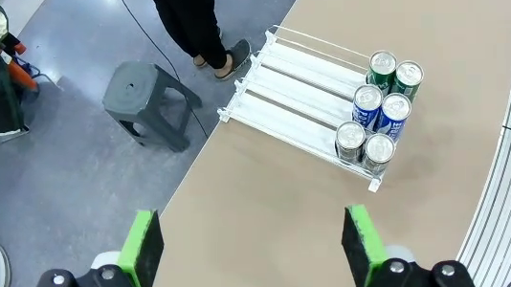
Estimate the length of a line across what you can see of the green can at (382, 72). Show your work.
Actual span ≈ 4.8 cm
Endpoints: (368, 70), (394, 75)
Span in pixels = √((394 - 368)² + (75 - 70)²) = 26 px
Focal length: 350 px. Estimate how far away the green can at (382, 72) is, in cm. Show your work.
Depth = focal length × actual span / span in pixels = 350 × 4.8 / 26 = 64.6 cm
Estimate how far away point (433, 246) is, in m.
0.58
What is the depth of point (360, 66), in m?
0.76
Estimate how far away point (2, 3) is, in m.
2.94
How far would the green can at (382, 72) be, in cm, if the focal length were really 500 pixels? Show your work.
Depth = focal length × actual span / span in pixels = 500 × 4.8 / 26 = 92.3 cm
